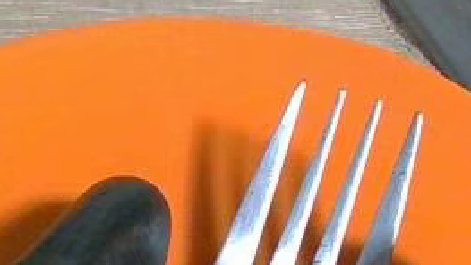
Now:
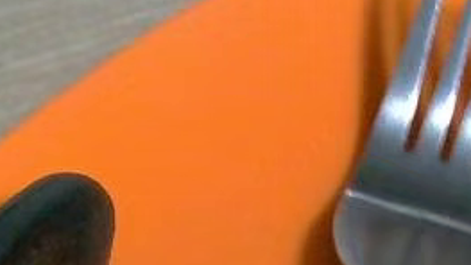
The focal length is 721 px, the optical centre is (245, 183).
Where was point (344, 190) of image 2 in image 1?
moved
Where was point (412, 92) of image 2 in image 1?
moved
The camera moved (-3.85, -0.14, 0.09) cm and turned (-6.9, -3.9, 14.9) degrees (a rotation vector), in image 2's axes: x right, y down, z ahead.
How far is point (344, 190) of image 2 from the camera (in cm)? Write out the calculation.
Match in image 1: it moved, so can't triangulate
Estimated depth ≈ 11.4 cm
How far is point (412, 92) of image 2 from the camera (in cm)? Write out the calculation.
Match in image 1: it moved, so can't triangulate
Estimated depth ≈ 12.0 cm
